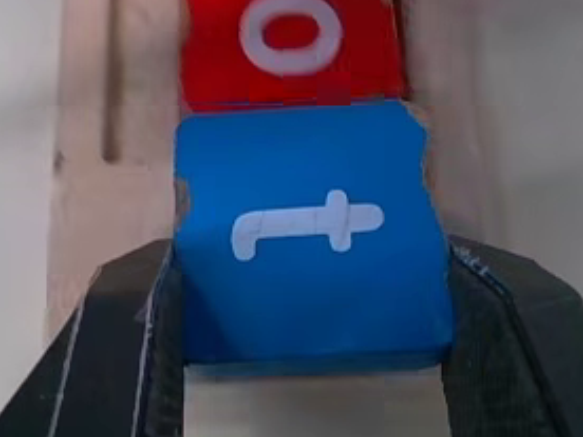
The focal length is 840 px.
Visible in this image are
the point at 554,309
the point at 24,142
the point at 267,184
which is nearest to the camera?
the point at 554,309

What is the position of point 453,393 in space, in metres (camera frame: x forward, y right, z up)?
(0.092, 0.017, -0.019)

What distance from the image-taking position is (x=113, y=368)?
0.068m

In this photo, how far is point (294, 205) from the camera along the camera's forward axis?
0.315ft

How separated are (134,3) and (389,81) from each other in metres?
0.047

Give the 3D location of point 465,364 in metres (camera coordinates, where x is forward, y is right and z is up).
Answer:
(0.087, 0.018, -0.015)

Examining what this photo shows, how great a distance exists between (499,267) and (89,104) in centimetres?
7.0

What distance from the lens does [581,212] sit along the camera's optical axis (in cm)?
12.4

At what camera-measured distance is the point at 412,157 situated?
0.099 metres

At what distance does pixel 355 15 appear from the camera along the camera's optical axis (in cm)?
11.4

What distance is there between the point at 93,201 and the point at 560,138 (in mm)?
70

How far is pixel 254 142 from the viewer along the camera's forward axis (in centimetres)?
10.1

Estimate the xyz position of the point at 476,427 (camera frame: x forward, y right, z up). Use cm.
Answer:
(8.3, 1.8, -2.0)

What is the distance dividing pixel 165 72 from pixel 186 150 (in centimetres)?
3.2

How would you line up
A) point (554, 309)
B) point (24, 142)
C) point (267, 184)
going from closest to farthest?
point (554, 309) < point (267, 184) < point (24, 142)

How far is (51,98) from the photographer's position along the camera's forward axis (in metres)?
0.128

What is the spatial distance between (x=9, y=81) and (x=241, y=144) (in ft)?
0.162

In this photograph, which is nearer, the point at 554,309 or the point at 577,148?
the point at 554,309

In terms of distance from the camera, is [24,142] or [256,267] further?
[24,142]

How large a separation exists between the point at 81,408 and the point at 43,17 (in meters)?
0.086

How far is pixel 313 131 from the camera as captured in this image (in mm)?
102

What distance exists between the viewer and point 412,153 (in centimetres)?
10.0

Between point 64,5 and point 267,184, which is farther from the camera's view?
point 64,5
